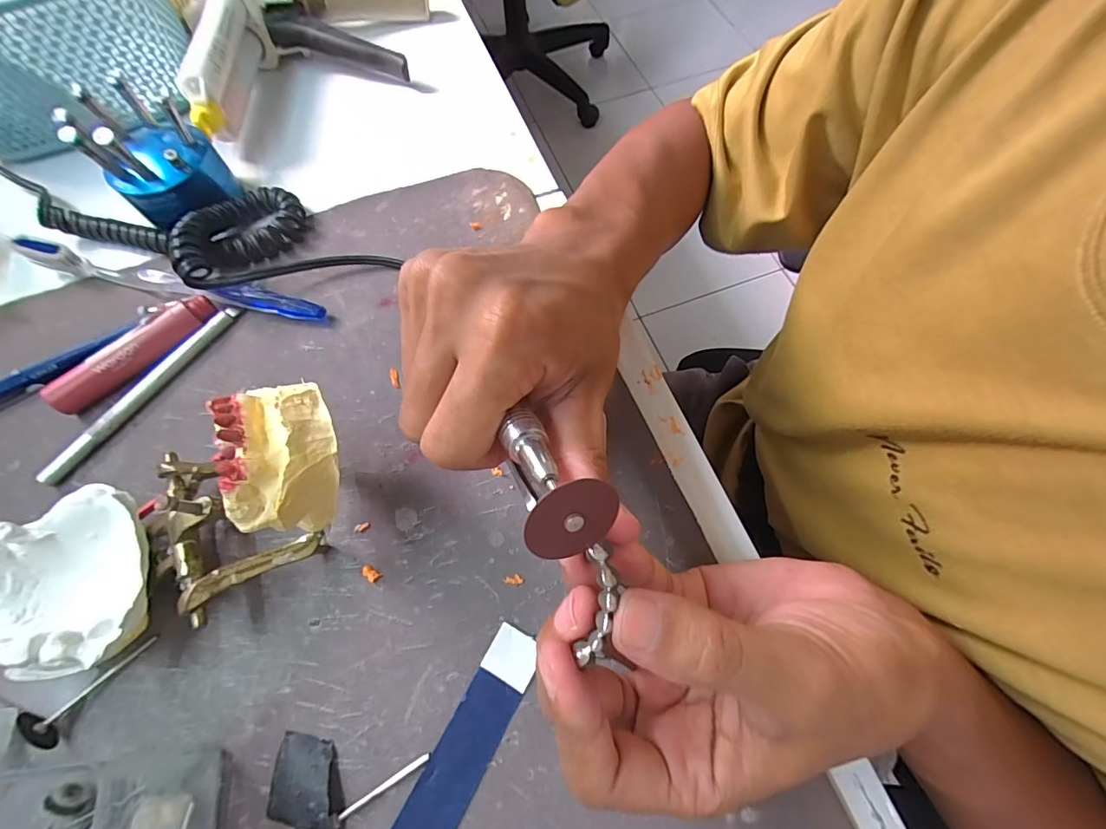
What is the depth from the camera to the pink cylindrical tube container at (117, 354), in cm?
25.4
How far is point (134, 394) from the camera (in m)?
0.247
